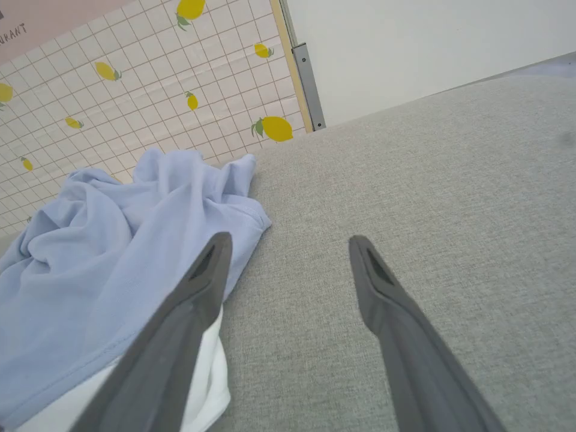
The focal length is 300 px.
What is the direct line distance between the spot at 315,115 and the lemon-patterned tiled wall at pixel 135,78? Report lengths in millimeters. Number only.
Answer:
568
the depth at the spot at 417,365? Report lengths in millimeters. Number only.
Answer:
64
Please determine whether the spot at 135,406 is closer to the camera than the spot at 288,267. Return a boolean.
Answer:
True
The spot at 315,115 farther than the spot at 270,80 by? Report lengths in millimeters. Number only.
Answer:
222
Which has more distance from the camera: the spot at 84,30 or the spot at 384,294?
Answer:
spot at 84,30
